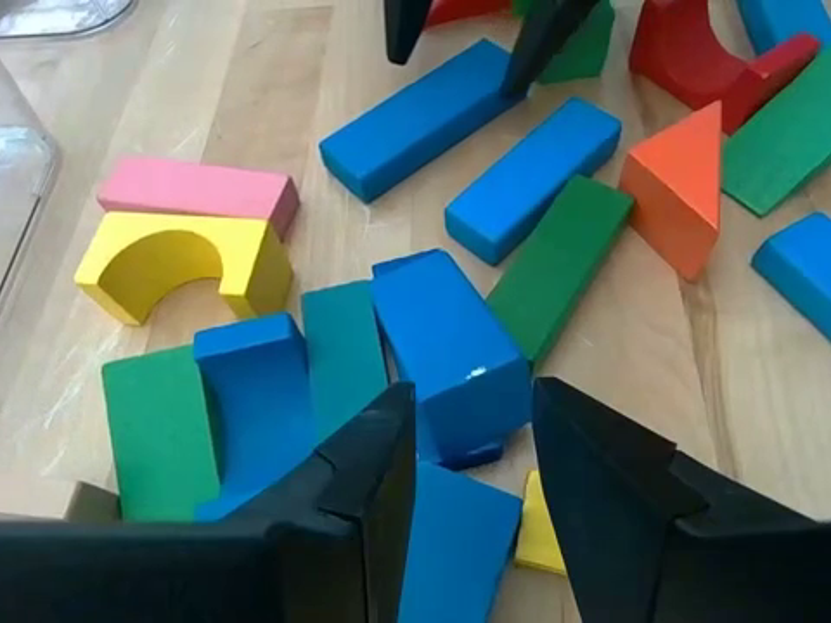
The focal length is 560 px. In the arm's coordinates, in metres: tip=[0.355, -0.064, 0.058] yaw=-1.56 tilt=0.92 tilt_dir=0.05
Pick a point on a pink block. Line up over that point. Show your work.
Pink block: at (199, 187)
Spot straight below the gripper: (469, 471)
Offset right in the picture ≈ -0.096 m
Offset up in the picture ≈ 0.111 m
Picture right, in the arm's axes = (cos(yaw), sin(yaw)) = (cos(-1.56), sin(-1.56)) = (0.011, -1.000)
Picture up, in the arm's axes = (-sin(yaw), cos(yaw)) = (1.000, 0.011)
Move = offset right × picture right + offset up × picture up = -0.096 × (0.011, -1.000) + 0.111 × (1.000, 0.011) = (0.110, 0.097) m
New position = tip + move = (0.355, -0.064) + (0.110, 0.097) = (0.465, 0.033) m
Length of the move = √(0.110² + 0.097²) = 0.147 m
Lined up before moving (within 0.02 m)? 0.147 ≥ 0.02, so no
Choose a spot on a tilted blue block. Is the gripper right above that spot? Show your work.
Tilted blue block: at (450, 353)
Spot straight below the gripper: (469, 471)
Offset right in the picture ≈ -0.004 m
Offset up in the picture ≈ 0.028 m
Picture right, in the arm's axes = (cos(yaw), sin(yaw)) = (cos(-1.56), sin(-1.56)) = (0.011, -1.000)
Picture up, in the arm's axes = (-sin(yaw), cos(yaw)) = (1.000, 0.011)
Move = offset right × picture right + offset up × picture up = -0.004 × (0.011, -1.000) + 0.028 × (1.000, 0.011) = (0.028, 0.004) m
New position = tip + move = (0.355, -0.064) + (0.028, 0.004) = (0.383, -0.060) m
Length of the move = √(0.028² + 0.004²) = 0.028 m
Lined up (within 0.02 m)? 0.028 ≥ 0.02, so no
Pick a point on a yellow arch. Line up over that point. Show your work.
Yellow arch: at (182, 269)
Spot straight below the gripper: (469, 471)
Offset right in the picture ≈ -0.098 m
Offset up in the picture ≈ 0.079 m
Picture right, in the arm's axes = (cos(yaw), sin(yaw)) = (cos(-1.56), sin(-1.56)) = (0.011, -1.000)
Picture up, in the arm's axes = (-sin(yaw), cos(yaw)) = (1.000, 0.011)
Move = offset right × picture right + offset up × picture up = -0.098 × (0.011, -1.000) + 0.079 × (1.000, 0.011) = (0.078, 0.099) m
New position = tip + move = (0.355, -0.064) + (0.078, 0.099) = (0.433, 0.035) m
Length of the move = √(0.078² + 0.099²) = 0.126 m
Lined up before moving (within 0.02 m)? 0.126 ≥ 0.02, so no
